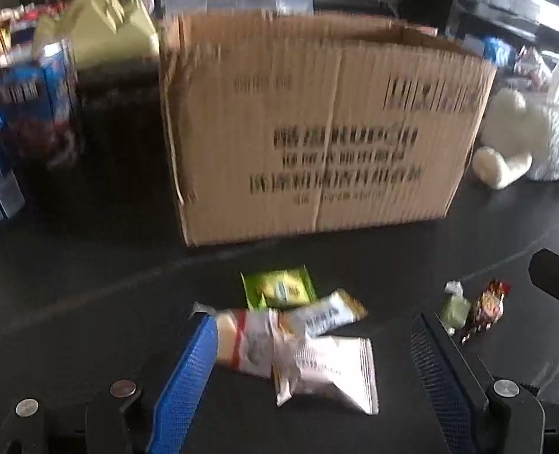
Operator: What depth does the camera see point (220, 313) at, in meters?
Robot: About 0.225 meters.
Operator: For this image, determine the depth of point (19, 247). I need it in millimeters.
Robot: About 261 millimeters.
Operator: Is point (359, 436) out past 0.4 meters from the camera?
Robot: No.
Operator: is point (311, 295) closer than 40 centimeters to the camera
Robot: Yes.
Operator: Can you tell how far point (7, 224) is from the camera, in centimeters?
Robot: About 28.1 centimeters.
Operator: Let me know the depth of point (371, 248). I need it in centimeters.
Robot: About 28.0 centimeters.
